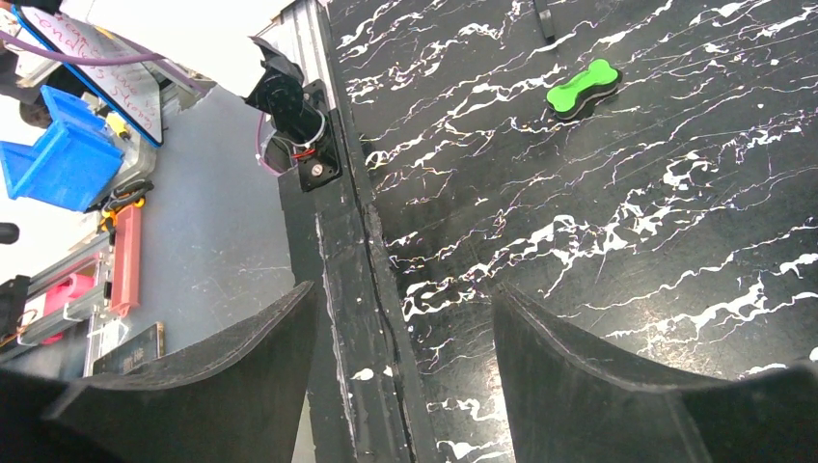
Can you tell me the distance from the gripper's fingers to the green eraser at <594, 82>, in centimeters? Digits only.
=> 41.4
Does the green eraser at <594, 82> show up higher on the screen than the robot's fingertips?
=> yes
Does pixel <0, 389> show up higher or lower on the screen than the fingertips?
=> lower
